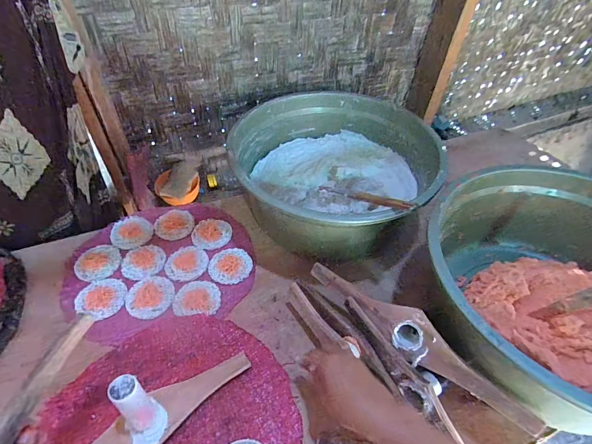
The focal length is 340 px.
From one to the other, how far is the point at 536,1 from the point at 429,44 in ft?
1.093

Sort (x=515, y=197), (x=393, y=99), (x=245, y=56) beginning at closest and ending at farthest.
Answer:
(x=515, y=197)
(x=245, y=56)
(x=393, y=99)

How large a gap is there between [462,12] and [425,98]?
22.5cm

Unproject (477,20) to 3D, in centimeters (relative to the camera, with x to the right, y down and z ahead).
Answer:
(49.0, -54.6, 91.5)

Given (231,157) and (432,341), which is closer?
(432,341)

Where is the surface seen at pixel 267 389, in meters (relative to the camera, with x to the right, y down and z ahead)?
(-0.042, 0.246, 0.498)

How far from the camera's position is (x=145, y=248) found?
2.198 ft

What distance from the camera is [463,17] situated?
807 millimetres

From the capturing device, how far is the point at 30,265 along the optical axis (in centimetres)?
64.2

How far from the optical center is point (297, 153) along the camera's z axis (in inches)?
30.56

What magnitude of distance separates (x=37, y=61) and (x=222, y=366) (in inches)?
21.53

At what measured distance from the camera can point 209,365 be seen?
521 millimetres

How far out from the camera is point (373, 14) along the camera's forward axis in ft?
2.706

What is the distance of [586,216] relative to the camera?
602mm

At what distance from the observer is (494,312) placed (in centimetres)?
52.7

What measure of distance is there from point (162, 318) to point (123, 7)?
1.883ft

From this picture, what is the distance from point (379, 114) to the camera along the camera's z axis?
2.577 ft

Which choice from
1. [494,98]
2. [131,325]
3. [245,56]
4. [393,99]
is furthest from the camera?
[494,98]

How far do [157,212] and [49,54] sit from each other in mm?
333

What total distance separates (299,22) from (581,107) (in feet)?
3.701

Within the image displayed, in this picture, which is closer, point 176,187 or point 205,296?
point 205,296

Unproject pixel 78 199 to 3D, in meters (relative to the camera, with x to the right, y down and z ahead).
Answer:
(-0.440, -0.046, 0.684)

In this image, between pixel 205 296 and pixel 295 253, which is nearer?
pixel 205 296
